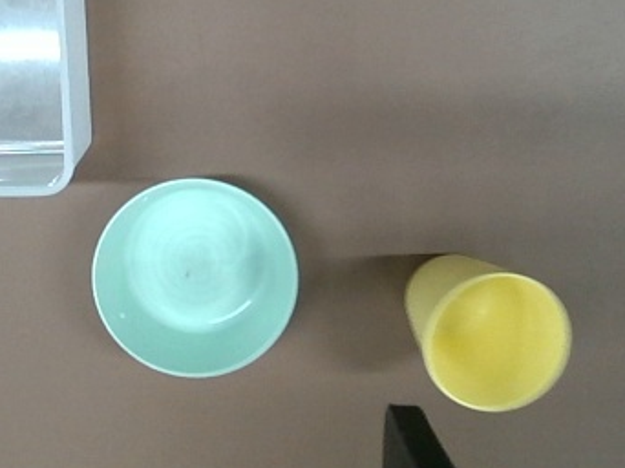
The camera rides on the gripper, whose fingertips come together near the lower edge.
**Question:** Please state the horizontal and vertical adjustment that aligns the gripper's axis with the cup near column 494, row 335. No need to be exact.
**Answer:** The gripper should go 18 cm right and 6 cm down.

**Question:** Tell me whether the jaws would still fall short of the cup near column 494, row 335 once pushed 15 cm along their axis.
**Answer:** Yes

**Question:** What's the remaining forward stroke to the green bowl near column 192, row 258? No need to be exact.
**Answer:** Around 29 cm forward.

